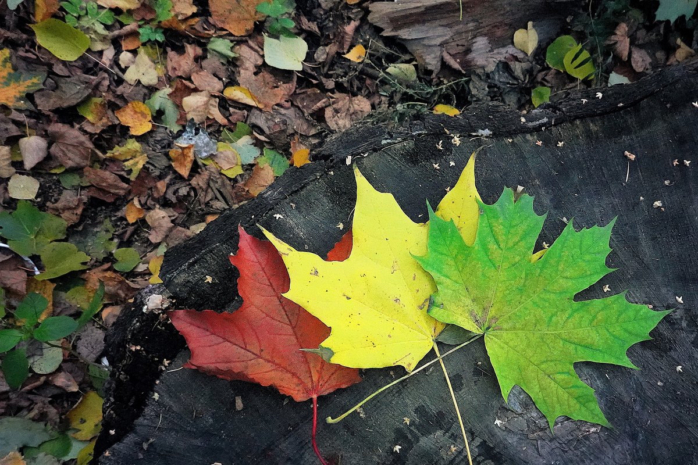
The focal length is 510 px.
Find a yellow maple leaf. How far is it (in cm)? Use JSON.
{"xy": [377, 281], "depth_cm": 25.0}
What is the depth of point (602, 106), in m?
0.29
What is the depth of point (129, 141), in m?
0.41
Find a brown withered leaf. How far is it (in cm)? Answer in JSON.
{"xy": [66, 93], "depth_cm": 39.7}
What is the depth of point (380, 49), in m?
0.44
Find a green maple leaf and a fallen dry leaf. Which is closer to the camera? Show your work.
Green maple leaf: at (534, 304), depth ≈ 25.2 cm
Fallen dry leaf: at (346, 111), depth ≈ 43.6 cm
Depths: 25.2 < 43.6
Closer to the camera: green maple leaf
